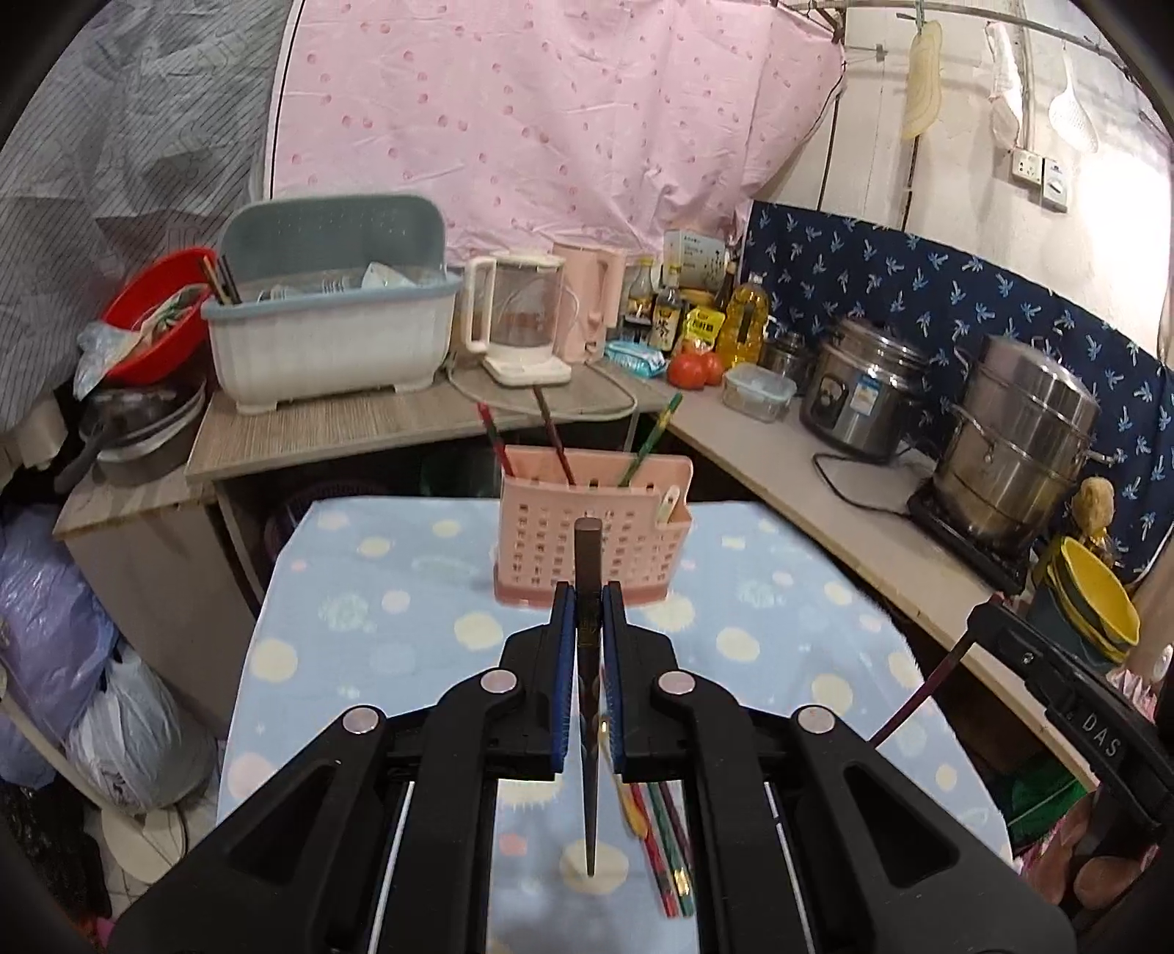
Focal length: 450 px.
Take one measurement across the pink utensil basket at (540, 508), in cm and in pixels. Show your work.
Physical span ≈ 17.8 cm
Edge pixels: (499, 524), (686, 535)
Span in pixels = sqrt((686 - 499)^2 + (535 - 524)^2) = 187 px
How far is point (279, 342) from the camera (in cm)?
49.0
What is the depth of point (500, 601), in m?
0.43
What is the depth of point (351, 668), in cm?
32.8
